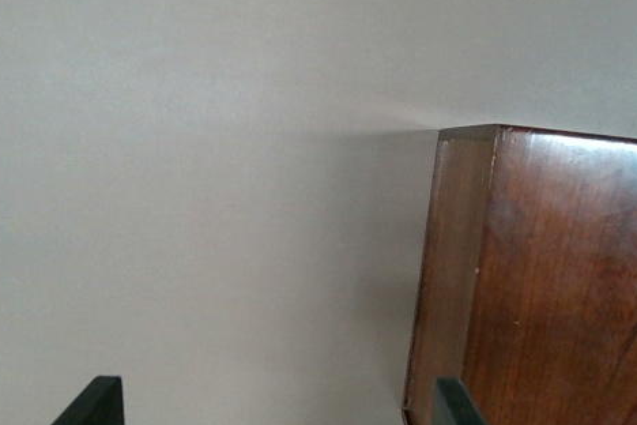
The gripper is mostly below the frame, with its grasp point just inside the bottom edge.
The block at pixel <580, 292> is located 32.8 centimetres from the end effector's fingertips.
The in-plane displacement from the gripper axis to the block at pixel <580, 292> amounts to 22.0 centimetres to the right and 2.6 centimetres down.
